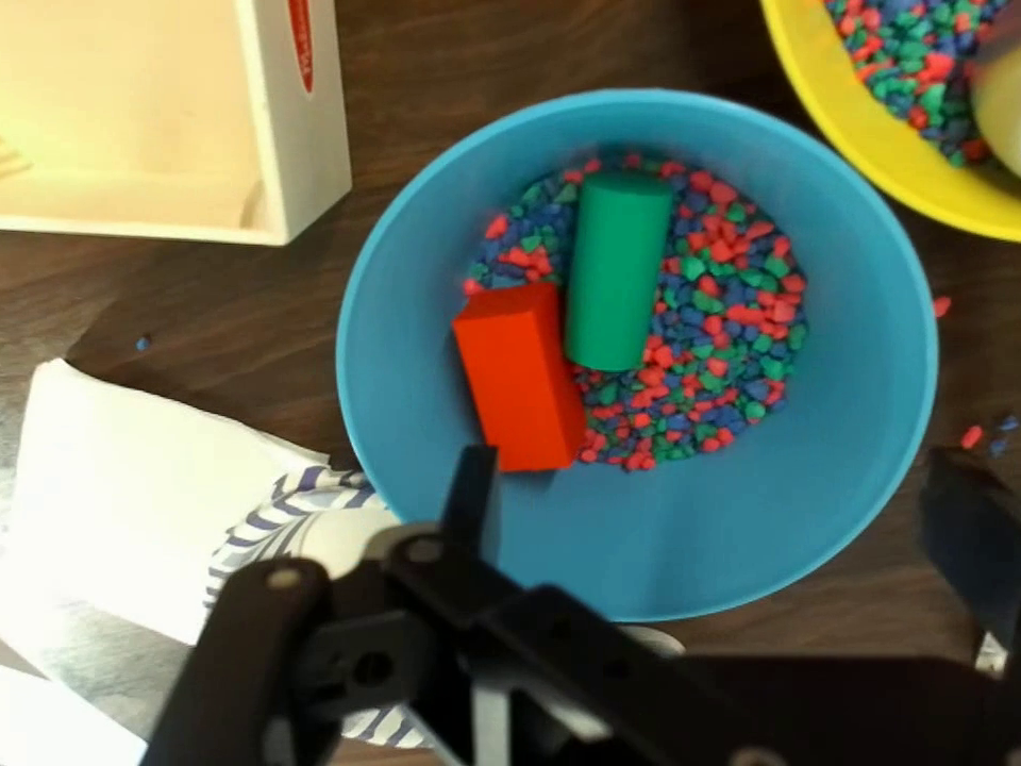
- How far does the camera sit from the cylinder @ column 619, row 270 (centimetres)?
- around 24.5 cm
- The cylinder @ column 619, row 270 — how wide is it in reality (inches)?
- around 1.1 in
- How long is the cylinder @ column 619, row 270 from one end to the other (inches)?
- around 2.5 in
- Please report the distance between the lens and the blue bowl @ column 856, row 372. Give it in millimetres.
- around 249 mm
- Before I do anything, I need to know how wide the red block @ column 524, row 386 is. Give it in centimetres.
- around 3.8 cm
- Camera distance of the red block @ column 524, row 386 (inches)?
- around 10.2 in
